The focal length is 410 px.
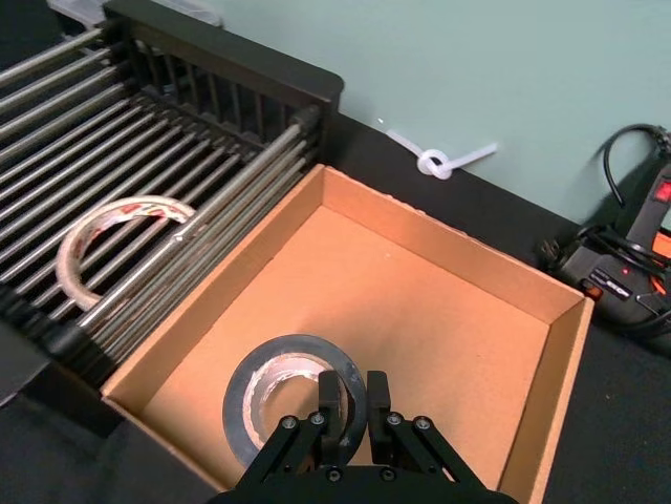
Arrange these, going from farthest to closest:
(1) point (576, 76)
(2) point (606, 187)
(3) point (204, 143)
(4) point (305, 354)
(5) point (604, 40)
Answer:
(3) point (204, 143), (2) point (606, 187), (1) point (576, 76), (5) point (604, 40), (4) point (305, 354)

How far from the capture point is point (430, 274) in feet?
0.978

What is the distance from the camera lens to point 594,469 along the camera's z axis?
0.230 metres

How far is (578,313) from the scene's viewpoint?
247mm

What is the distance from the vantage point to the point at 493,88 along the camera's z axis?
0.990ft

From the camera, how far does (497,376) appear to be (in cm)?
25.7

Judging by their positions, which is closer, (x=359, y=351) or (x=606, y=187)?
(x=359, y=351)

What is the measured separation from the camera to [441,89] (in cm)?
32.6

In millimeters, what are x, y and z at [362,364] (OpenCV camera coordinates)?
(15, 66, 255)

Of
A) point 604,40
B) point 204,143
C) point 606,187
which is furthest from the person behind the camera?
point 204,143

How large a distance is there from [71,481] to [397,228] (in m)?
0.243

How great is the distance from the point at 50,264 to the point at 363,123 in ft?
0.925

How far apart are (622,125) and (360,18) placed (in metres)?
0.207

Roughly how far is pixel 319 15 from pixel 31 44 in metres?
0.331

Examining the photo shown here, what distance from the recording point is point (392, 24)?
1.032 feet

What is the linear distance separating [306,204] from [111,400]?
0.572 ft

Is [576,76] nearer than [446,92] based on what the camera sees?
Yes

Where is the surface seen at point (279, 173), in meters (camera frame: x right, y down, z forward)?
(-0.039, -0.056, 0.273)

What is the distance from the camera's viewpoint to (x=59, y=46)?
1.000 feet

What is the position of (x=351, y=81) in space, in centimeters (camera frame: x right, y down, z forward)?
(1.2, -16.0, 37.2)

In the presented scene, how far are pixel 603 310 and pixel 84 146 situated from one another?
1.348ft

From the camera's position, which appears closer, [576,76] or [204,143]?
[576,76]

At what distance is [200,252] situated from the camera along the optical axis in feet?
0.771
